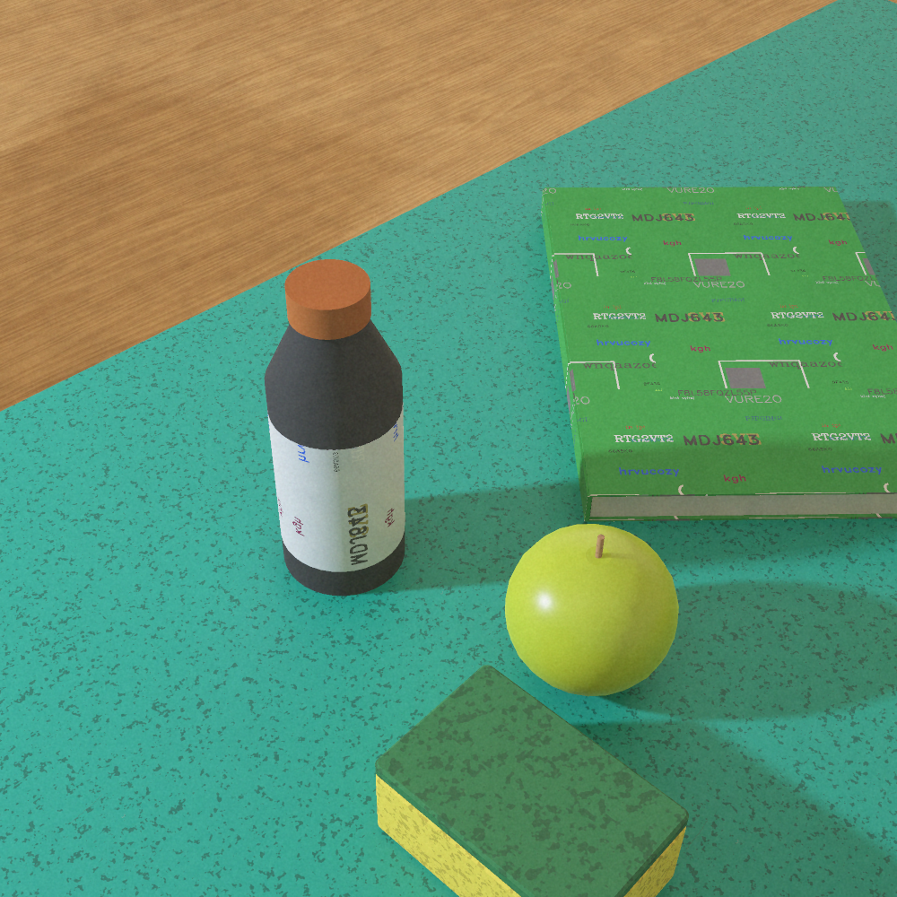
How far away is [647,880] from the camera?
411 mm

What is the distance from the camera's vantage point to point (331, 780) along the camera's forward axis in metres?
0.466

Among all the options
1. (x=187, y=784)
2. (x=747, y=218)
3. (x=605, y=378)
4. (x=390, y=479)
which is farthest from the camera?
(x=747, y=218)

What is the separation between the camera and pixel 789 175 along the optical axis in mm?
769

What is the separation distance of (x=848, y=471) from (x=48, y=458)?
356 millimetres

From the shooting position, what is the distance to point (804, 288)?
2.164 ft

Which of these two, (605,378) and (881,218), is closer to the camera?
(605,378)

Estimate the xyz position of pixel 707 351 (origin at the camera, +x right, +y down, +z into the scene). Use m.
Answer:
(0.125, -0.047, 0.622)

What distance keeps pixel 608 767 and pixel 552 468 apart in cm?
18.6

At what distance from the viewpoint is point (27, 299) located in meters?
1.819

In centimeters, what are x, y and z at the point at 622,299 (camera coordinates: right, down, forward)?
(8.8, -7.5, 65.1)

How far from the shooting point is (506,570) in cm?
54.0

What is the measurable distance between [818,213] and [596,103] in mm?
1607

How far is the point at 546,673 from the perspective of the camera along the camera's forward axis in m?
0.470

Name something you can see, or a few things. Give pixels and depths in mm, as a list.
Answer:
- sponge [523, 802]: 416 mm

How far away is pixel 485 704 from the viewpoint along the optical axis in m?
0.443

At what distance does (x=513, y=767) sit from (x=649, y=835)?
0.049 m

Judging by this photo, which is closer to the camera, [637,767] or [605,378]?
[637,767]
